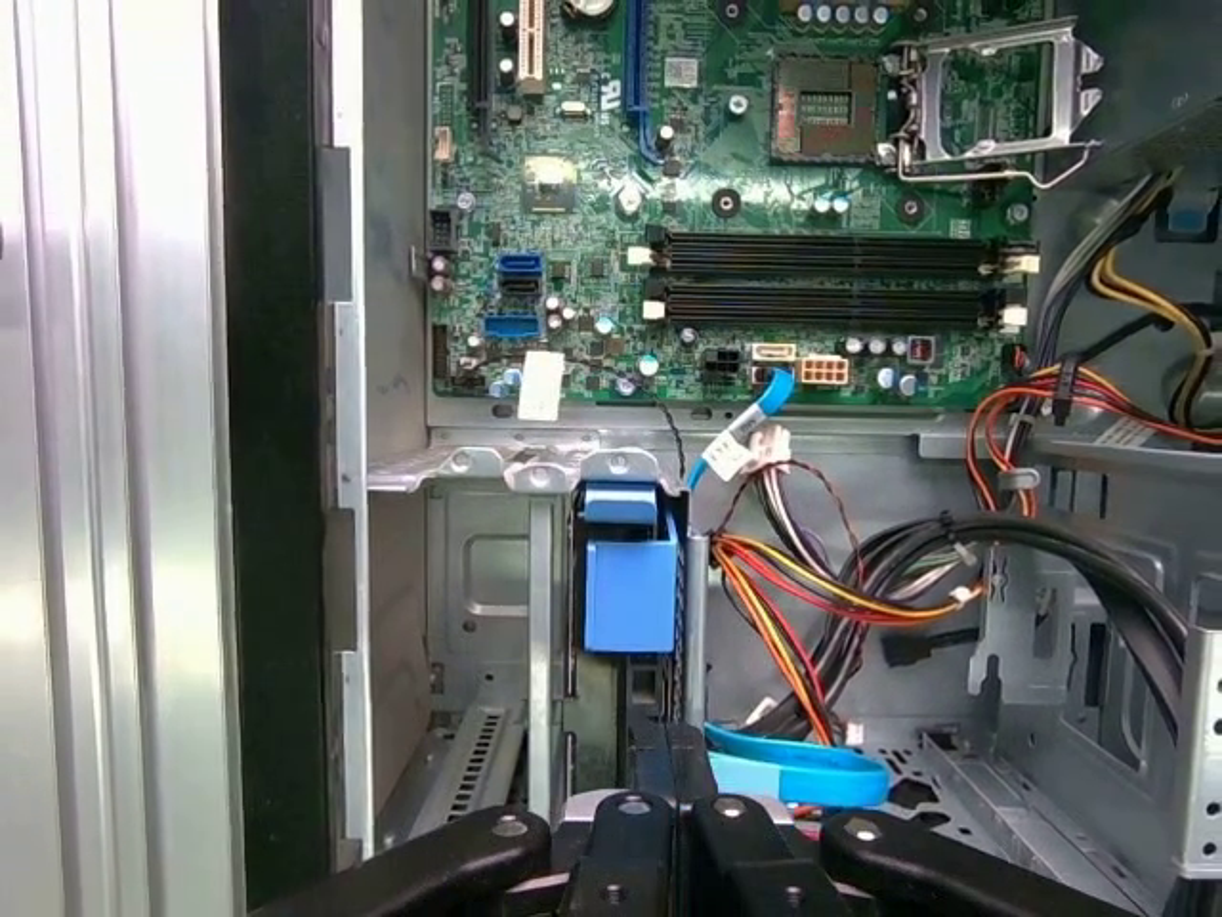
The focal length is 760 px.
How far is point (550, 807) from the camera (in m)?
0.184
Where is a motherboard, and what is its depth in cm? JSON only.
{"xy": [673, 201], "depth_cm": 30.3}
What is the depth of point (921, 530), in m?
0.282
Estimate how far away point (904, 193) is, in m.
0.303
